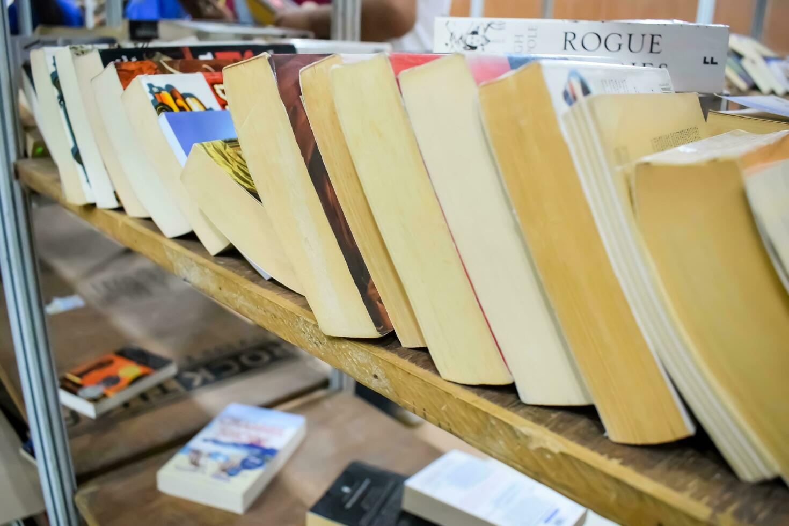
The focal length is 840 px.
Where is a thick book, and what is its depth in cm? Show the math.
Position in the image: (580, 240)
Edge pixels: (530, 64), (640, 442)
Apparent size = sqrt((640 - 530)^2 + (442 - 64)^2) = 394 px
Real size ≈ 19.3 cm
Depth = focal length * real size / apparent size = 840 * 19.3 / 394 = 41.1 cm
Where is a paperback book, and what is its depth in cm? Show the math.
Position in the image: (232, 457)
Edge pixels: (167, 494), (303, 418)
Apparent size = sqrt((303 - 167)^2 + (494 - 418)^2) = 156 px
Real size ≈ 17.7 cm
Depth = focal length * real size / apparent size = 840 * 17.7 / 156 = 95.3 cm
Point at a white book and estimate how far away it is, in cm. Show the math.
Position in the image: (604, 40)
Edge pixels: (436, 28), (724, 55)
Apparent size = sqrt((724 - 436)^2 + (55 - 28)^2) = 289 px
Real size ≈ 20.7 cm
Depth = focal length * real size / apparent size = 840 * 20.7 / 289 = 60.2 cm
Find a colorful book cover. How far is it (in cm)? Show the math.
Position in the image: (322, 181)
Edge pixels: (280, 56), (382, 333)
Apparent size = sqrt((382 - 280)^2 + (333 - 56)^2) = 295 px
Real size ≈ 17.7 cm
Depth = focal length * real size / apparent size = 840 * 17.7 / 295 = 50.4 cm
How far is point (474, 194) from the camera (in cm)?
43.6
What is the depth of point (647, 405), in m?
0.411
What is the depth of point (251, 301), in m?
0.581
